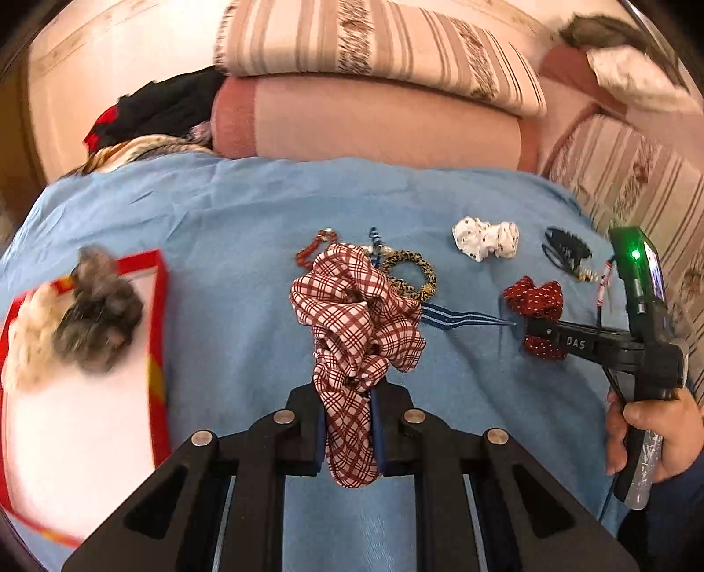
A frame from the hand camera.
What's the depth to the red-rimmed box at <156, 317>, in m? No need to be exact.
approx. 0.18 m

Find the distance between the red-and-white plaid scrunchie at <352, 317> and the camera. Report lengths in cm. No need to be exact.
approx. 10 cm

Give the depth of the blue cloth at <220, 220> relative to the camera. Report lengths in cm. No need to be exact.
approx. 30 cm

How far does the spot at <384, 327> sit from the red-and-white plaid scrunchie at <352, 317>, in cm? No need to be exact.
approx. 2 cm

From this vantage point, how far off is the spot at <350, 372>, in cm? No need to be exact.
approx. 10 cm

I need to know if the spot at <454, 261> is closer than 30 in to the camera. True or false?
true

